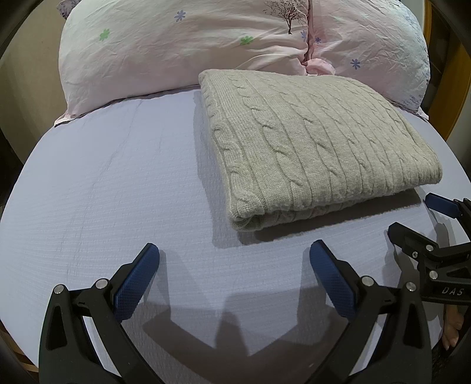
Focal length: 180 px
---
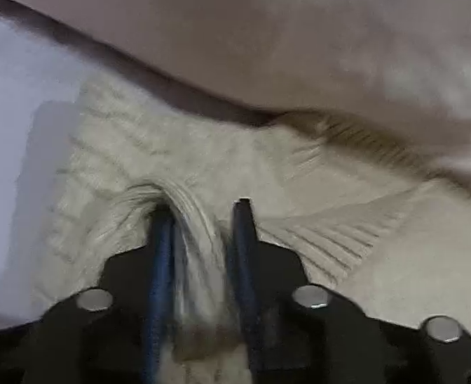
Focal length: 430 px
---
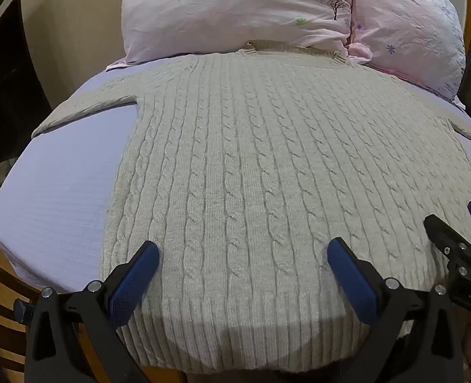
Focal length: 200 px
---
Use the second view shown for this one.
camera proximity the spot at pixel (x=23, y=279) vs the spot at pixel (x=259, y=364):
The spot at pixel (x=259, y=364)
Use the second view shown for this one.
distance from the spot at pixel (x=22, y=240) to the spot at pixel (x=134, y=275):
4 centimetres
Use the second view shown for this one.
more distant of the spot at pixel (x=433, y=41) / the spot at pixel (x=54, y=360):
The spot at pixel (x=433, y=41)
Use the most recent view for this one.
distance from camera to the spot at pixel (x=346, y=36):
30 centimetres
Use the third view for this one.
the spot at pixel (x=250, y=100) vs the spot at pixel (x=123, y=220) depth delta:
9 centimetres
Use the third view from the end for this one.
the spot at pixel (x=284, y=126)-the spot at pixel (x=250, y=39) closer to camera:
The spot at pixel (x=284, y=126)
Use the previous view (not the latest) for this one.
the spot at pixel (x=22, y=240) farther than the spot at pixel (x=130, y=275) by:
2 centimetres
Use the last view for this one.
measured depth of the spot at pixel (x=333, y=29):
29 centimetres
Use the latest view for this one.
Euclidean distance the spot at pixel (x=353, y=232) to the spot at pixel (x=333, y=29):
43 centimetres
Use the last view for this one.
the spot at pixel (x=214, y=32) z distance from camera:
30 centimetres
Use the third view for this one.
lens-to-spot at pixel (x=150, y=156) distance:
16 centimetres
